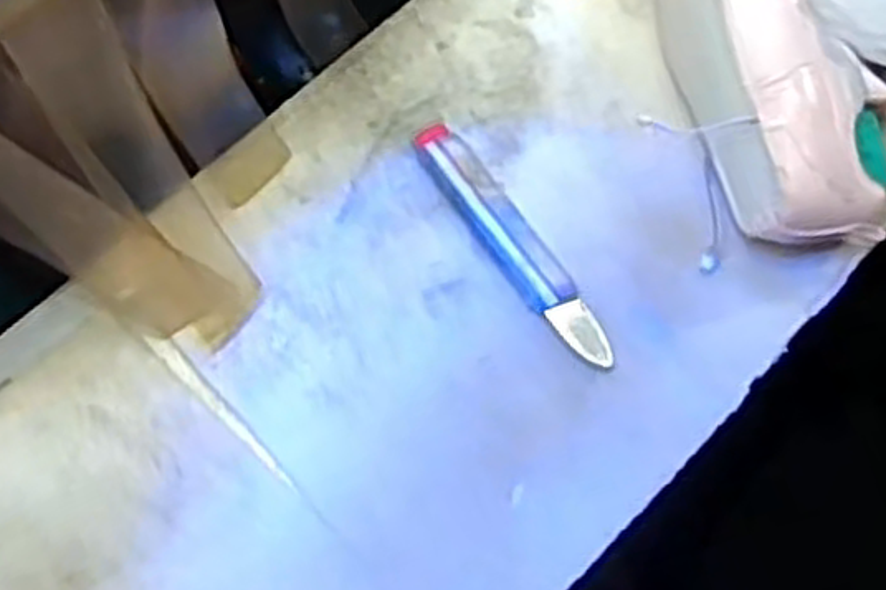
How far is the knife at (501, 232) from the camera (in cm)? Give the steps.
Edges: (422, 128), (609, 371)
Real span parallel to the image plane ≈ 16.7 cm
Span in the image = √((609 - 422)² + (371 - 128)²) = 307 px
Focal length ≈ 1120 px
Distance = focal length × real span / span in the image = 1120 × 16.7 / 307 = 60.9 cm
